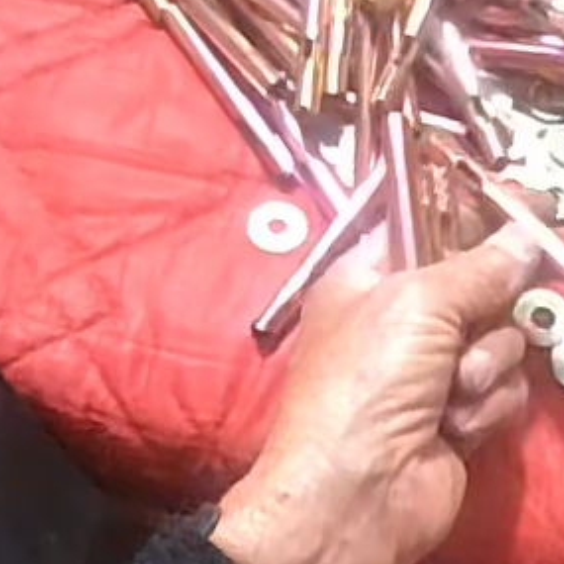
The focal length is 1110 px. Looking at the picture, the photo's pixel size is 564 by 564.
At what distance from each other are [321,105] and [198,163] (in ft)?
0.18

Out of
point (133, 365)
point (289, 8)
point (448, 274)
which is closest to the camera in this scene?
point (448, 274)

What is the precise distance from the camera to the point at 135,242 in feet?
1.37

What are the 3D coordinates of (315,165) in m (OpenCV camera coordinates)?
(0.013, -0.045, 0.426)

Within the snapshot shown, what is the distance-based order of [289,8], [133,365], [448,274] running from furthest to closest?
[289,8]
[133,365]
[448,274]

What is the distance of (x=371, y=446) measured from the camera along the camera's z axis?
0.30 metres

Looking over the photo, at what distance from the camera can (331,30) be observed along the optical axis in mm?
420

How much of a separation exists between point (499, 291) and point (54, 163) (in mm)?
187

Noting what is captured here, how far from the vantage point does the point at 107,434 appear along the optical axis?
1.277 ft

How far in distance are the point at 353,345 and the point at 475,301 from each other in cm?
4.4

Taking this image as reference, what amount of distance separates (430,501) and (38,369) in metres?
0.15

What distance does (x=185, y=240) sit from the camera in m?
0.42

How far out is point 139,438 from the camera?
392mm

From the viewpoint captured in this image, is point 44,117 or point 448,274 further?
point 44,117

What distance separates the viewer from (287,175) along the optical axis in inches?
16.78

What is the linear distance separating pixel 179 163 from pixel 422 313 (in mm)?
152

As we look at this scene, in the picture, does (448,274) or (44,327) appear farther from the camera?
(44,327)

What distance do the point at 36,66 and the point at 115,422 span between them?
15.5cm

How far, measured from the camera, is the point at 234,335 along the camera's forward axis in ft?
1.29

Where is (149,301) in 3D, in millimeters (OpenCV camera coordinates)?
(-47, 7, 402)

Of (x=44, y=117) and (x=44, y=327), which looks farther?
(x=44, y=117)

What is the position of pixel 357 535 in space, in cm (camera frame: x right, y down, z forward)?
(2.0, 6.9, 29.9)

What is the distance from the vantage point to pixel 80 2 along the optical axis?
1.524 ft
